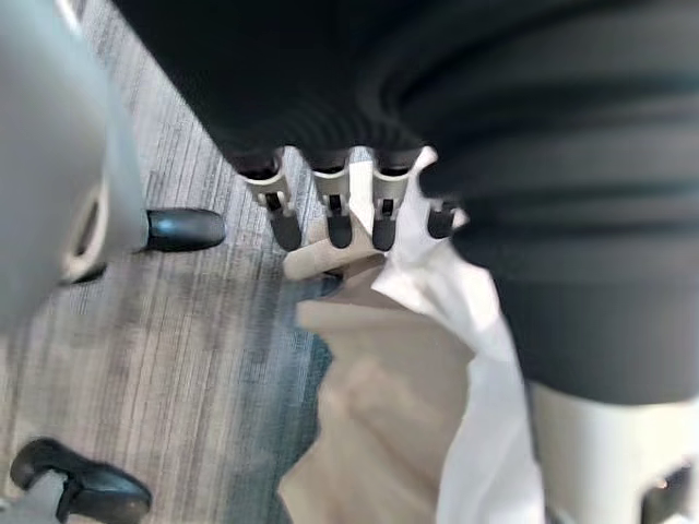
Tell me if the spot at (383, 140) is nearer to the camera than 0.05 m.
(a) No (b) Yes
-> (a) No
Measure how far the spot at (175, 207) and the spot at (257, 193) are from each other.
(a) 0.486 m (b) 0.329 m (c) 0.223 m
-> (a) 0.486 m
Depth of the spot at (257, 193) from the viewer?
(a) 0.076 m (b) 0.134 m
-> (b) 0.134 m
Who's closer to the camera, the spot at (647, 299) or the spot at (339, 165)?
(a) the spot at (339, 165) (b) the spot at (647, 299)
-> (b) the spot at (647, 299)
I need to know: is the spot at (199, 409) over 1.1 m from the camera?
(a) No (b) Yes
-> (a) No
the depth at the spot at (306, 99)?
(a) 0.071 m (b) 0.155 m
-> (a) 0.071 m
